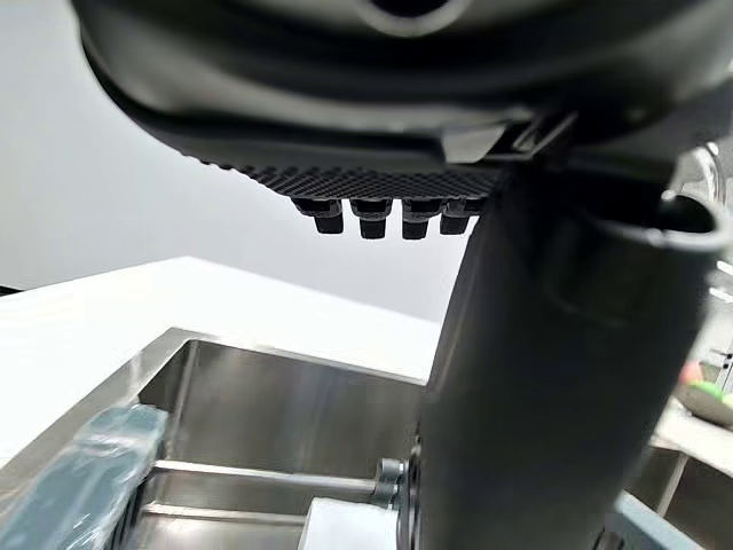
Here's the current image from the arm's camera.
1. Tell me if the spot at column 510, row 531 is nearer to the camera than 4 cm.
Nope.
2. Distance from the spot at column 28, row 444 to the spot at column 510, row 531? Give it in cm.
25
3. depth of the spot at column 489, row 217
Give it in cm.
6
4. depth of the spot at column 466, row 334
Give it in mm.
66
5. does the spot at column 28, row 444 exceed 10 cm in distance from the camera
Yep.
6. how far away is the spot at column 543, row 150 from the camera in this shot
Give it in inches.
2
